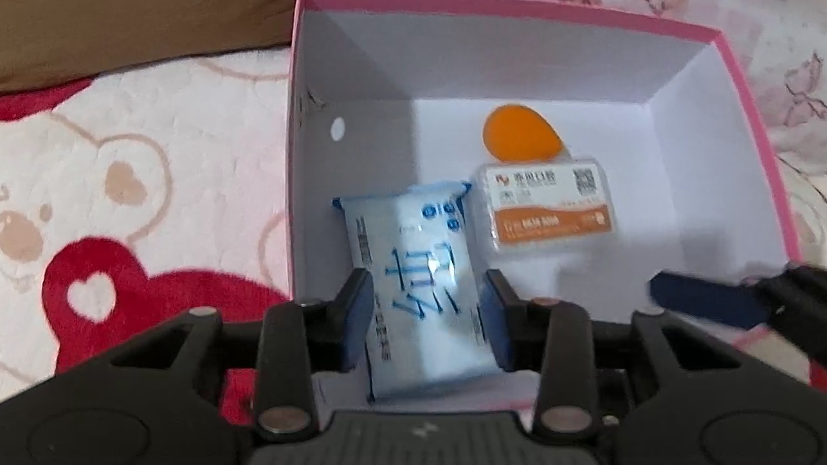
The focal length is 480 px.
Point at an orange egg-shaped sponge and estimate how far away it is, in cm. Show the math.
Location: (519, 138)
Edges: (482, 133), (557, 133)
Span in the image = 557 - 482 = 75 px
Real span ~ 4.9 cm
Depth = focal length * real span / span in the image = 480 * 4.9 / 75 = 31.4 cm
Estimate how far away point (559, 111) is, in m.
0.359
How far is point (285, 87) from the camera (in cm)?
32.1
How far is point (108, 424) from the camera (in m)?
0.051
